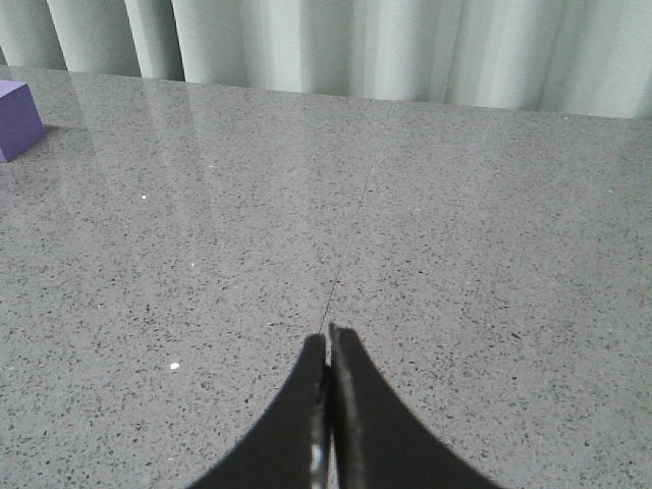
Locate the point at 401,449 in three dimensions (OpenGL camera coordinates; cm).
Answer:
(1.1, -3.0, -6.9)

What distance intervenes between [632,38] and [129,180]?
1.775ft

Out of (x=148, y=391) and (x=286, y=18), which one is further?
(x=286, y=18)

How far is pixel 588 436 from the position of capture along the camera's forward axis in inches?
10.57

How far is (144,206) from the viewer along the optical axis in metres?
0.440

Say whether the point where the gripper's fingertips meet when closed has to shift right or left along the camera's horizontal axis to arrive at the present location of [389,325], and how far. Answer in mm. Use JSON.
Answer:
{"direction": "right", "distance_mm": 41}

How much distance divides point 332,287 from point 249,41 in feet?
1.395

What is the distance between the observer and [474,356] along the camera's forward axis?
310 mm

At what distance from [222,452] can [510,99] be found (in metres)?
0.520

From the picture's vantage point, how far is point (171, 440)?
26.7 cm

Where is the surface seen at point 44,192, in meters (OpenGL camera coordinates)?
(-0.252, 0.037, -0.458)

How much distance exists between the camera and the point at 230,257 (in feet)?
1.261

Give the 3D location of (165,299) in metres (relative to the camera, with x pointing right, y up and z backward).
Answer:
(-0.109, -0.046, -0.350)

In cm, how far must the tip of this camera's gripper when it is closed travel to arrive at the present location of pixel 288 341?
20.8

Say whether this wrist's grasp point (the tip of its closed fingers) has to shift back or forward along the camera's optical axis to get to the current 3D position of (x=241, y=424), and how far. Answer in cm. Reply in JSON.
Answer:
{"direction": "forward", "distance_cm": 15.8}

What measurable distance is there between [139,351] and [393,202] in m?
0.242

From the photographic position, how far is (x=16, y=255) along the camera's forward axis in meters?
0.388

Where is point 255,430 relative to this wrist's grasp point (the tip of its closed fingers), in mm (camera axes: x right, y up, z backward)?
(-13, 2, 41)

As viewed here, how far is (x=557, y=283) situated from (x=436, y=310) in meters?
0.094

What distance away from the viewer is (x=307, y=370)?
94 mm

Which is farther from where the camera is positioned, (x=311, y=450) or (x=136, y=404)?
(x=136, y=404)

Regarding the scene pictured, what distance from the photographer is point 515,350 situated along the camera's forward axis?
1.029 ft

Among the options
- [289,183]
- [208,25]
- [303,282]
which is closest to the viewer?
[303,282]

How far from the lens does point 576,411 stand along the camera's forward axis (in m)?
0.281

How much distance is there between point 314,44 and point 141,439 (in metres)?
0.488

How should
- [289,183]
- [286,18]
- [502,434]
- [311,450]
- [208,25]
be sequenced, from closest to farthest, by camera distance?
[311,450] → [502,434] → [289,183] → [286,18] → [208,25]

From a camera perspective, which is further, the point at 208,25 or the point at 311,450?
the point at 208,25
